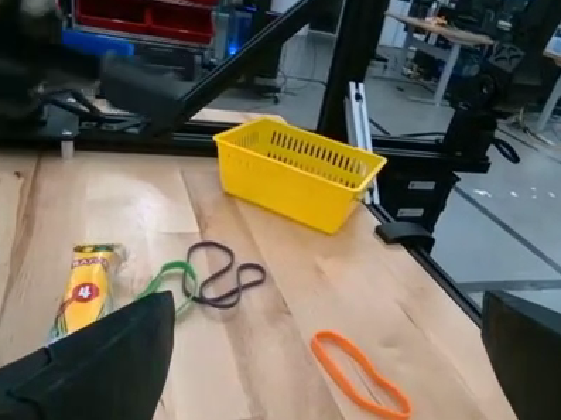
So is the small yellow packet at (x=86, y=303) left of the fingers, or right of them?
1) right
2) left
2)
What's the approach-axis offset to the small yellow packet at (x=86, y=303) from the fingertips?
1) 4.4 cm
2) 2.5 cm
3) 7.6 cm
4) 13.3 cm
4)
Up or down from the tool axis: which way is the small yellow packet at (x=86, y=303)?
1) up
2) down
2)
